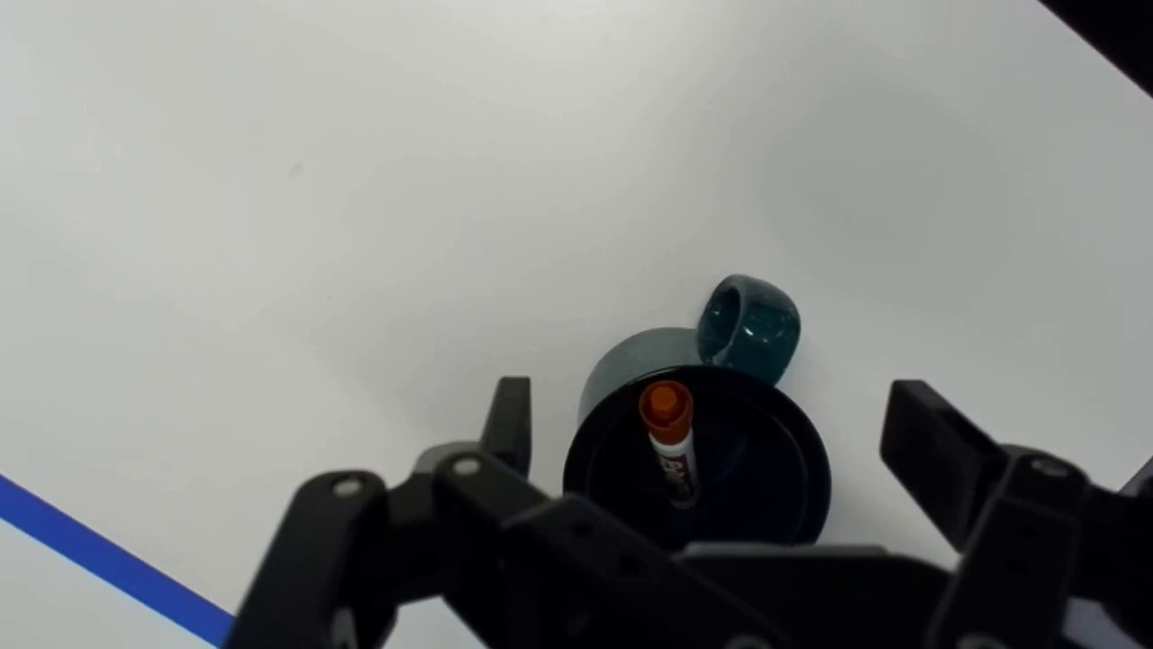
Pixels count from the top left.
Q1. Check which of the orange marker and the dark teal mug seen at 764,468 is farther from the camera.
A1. The more distant is the dark teal mug.

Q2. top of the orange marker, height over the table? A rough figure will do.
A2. Its top is 109 millimetres up.

